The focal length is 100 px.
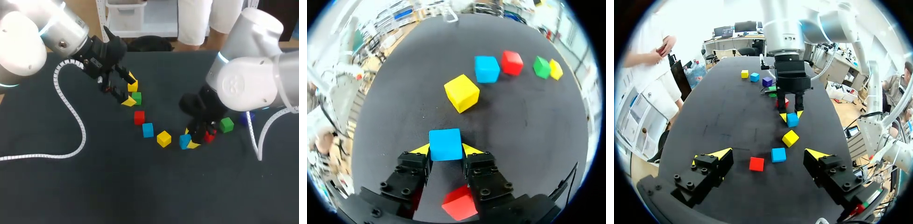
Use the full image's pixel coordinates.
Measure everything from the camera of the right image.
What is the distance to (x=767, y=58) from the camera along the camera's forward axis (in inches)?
25.07

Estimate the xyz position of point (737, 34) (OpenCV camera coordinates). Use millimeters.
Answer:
(-872, -2239, 1989)

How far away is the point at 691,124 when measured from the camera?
271 millimetres

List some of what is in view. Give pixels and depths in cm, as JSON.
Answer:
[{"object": "red cube", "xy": [757, 163], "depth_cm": 20.0}]

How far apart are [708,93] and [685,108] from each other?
0.13 m

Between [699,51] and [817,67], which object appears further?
[817,67]

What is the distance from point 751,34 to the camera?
6.822 ft

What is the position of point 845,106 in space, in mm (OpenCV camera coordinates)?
(1603, -167, 1570)

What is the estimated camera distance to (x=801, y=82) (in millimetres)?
172

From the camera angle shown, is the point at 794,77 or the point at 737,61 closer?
the point at 794,77

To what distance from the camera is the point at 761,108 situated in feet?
1.11

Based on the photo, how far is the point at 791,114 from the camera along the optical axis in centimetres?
29.6

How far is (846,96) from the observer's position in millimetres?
1576

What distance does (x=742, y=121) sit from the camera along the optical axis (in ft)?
0.99

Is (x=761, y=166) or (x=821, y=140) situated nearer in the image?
(x=761, y=166)

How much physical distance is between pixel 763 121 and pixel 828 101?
1.077ft

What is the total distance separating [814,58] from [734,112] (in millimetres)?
2850

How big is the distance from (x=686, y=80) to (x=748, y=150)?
6.394ft
